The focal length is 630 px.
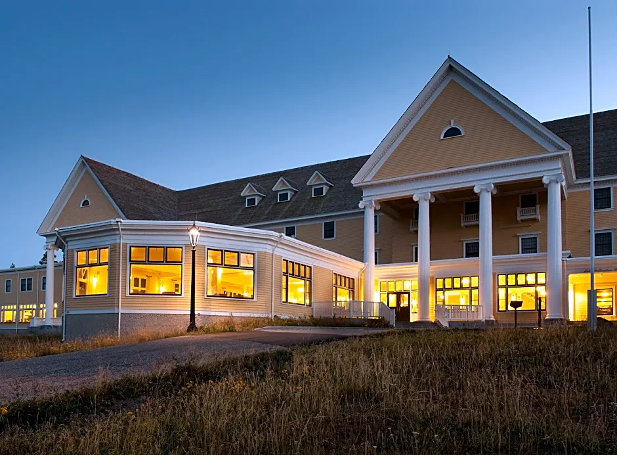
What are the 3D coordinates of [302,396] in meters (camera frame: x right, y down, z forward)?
(-0.10, 2.72, 10.12)

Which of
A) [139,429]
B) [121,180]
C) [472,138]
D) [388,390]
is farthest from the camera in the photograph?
[121,180]

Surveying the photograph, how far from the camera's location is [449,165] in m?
34.7

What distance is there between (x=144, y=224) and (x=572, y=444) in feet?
70.1

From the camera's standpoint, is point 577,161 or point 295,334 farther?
point 577,161

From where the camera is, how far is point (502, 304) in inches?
1378

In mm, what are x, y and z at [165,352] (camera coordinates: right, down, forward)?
(-3565, 3100, 15609)

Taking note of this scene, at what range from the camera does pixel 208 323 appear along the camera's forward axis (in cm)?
2686

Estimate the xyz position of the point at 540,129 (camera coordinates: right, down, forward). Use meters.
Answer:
(11.86, -5.00, 32.09)

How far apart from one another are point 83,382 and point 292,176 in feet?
136

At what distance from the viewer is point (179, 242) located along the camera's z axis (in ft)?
88.1

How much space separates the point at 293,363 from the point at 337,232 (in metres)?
32.0

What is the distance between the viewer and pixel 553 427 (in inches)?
329

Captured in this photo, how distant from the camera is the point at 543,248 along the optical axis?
1444 inches

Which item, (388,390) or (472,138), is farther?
(472,138)

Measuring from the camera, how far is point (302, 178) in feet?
167

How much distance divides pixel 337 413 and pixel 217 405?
183 cm

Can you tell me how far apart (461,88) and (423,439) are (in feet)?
98.7

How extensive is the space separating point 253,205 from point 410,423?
42.3 meters

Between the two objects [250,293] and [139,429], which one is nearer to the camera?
[139,429]

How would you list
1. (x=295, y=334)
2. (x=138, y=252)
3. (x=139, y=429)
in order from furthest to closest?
1. (x=138, y=252)
2. (x=295, y=334)
3. (x=139, y=429)

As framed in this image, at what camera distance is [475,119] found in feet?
113

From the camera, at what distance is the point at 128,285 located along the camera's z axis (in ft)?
87.7
